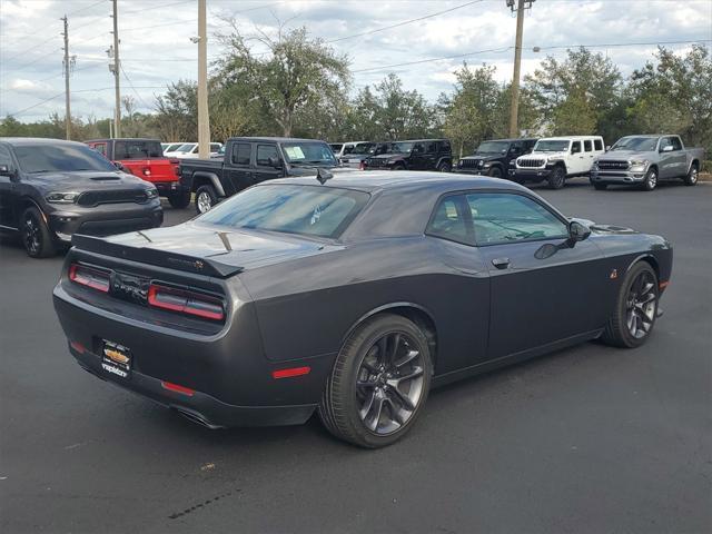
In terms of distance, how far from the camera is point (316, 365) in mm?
3602

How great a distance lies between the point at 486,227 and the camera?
4750mm

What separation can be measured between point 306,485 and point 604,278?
3.07 metres

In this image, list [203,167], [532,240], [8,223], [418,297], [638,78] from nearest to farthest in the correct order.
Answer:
[418,297] → [532,240] → [8,223] → [203,167] → [638,78]

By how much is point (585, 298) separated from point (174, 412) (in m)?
3.08

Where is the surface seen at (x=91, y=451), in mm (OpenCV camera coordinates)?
(-1456, 1014, 3869)

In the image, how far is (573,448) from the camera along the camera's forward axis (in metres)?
3.95

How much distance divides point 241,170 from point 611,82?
112 feet

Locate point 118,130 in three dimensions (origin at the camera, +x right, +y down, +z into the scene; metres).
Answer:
(-13.56, -7.78, 40.09)

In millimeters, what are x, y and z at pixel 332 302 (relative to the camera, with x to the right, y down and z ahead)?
(-124, 182, 3646)

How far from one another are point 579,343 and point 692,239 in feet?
28.0

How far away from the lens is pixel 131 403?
4.56 m

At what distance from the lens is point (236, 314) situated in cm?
332

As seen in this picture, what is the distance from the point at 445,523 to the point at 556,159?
24.0 meters

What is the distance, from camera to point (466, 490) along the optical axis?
3469 mm

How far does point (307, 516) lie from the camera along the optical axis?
3209 mm

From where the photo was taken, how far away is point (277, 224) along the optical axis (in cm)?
453

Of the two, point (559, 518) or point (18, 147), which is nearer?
point (559, 518)

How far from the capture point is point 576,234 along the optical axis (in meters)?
5.13

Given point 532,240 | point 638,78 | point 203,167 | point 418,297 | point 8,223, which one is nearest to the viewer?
point 418,297

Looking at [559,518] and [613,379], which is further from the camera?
[613,379]

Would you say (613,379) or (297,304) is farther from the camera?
(613,379)

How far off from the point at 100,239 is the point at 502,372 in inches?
117
